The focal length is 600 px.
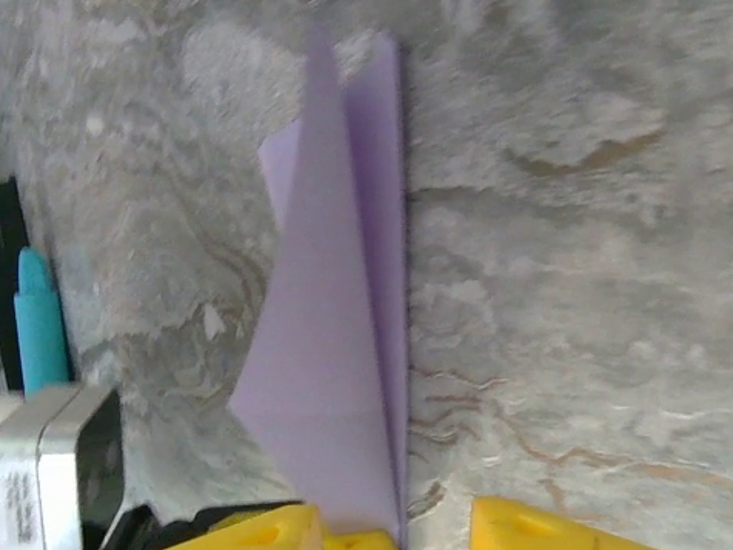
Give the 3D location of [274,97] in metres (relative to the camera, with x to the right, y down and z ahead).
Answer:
(-0.034, -0.067, 0.232)

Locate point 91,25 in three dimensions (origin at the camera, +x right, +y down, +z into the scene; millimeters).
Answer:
(-164, -149, 371)

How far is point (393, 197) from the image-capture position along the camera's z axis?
0.185 metres

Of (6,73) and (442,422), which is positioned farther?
(6,73)

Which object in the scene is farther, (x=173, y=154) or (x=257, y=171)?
(x=173, y=154)

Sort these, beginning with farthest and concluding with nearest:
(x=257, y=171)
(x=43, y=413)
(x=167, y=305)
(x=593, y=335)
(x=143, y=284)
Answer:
(x=143, y=284) → (x=167, y=305) → (x=257, y=171) → (x=43, y=413) → (x=593, y=335)

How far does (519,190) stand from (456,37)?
4.5 centimetres

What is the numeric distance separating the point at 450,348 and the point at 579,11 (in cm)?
9.4

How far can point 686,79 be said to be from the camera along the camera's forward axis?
0.391 ft

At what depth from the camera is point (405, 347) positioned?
19.1 cm

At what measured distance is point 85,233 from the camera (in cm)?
43.5

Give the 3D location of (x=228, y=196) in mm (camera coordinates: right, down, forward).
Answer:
(-60, -34, 269)

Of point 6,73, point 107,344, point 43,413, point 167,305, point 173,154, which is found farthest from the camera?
point 6,73

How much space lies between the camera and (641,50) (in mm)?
126

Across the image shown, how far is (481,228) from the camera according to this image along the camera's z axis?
0.164 m

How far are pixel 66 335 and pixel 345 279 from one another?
1.363 ft

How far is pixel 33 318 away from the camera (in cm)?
49.1

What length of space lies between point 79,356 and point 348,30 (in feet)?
1.323

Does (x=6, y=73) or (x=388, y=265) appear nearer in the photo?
(x=388, y=265)

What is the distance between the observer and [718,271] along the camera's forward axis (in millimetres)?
118

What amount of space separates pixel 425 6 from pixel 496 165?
0.051m

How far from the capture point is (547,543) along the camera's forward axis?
0.073 metres
